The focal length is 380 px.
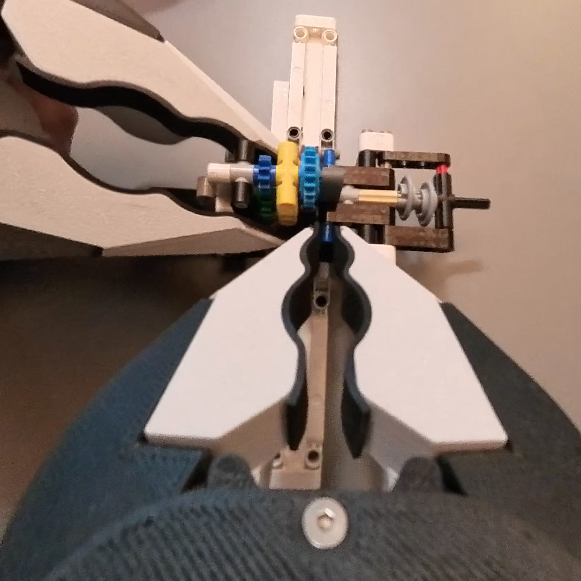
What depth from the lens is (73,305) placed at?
202 millimetres

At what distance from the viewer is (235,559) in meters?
0.05

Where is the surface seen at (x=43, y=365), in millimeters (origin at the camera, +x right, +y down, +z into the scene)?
(-117, 34, 200)

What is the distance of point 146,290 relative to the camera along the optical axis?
197 mm

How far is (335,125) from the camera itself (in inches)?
7.61

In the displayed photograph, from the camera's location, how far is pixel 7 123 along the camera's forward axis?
131 millimetres

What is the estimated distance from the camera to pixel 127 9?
4.69 inches

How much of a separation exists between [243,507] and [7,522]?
0.19 m

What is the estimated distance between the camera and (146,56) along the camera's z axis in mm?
122

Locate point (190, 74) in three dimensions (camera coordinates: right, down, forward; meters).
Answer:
(-0.033, -0.075, 0.127)

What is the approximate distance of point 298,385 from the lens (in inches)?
2.96

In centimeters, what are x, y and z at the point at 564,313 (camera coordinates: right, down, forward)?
(12.6, 0.9, 16.1)

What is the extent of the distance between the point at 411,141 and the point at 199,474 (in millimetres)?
179

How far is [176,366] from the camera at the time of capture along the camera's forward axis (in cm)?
8.1
